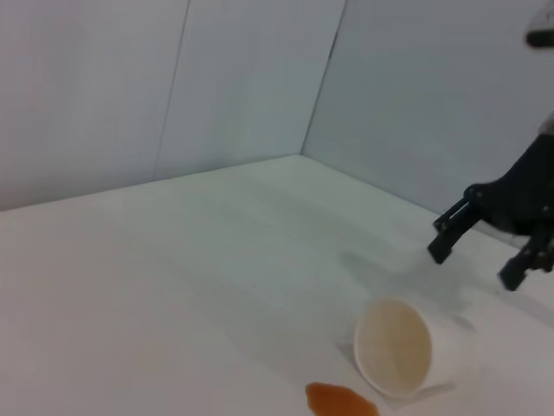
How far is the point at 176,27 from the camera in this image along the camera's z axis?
58.0 centimetres

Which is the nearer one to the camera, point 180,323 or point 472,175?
point 180,323

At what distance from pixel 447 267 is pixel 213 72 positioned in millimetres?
384

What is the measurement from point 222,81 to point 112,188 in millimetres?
203

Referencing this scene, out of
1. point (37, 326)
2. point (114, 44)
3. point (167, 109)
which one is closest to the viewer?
point (37, 326)

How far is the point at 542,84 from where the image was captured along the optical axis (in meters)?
0.762

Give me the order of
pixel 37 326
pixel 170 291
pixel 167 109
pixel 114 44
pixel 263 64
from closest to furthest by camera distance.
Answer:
pixel 37 326 → pixel 170 291 → pixel 114 44 → pixel 167 109 → pixel 263 64

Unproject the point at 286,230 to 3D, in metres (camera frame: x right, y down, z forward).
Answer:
(0.018, 0.024, 0.620)

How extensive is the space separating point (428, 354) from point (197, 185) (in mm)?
373

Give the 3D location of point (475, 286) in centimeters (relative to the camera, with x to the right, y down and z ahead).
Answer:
(24.6, 9.2, 64.0)

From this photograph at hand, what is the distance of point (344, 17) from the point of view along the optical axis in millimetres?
886

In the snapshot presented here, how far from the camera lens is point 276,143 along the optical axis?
0.881 metres

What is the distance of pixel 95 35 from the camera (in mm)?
498

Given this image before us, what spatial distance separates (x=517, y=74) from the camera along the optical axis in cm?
77.4

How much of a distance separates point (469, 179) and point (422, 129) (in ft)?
0.355

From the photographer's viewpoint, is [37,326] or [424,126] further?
[424,126]

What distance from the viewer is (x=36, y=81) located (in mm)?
468

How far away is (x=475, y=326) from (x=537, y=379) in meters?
0.076

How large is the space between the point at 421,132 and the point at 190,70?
0.412 meters

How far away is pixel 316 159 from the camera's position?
96.3 centimetres

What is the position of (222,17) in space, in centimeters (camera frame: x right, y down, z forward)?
(-5.9, -23.1, 63.6)

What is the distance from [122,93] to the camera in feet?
1.818

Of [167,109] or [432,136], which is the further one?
[432,136]
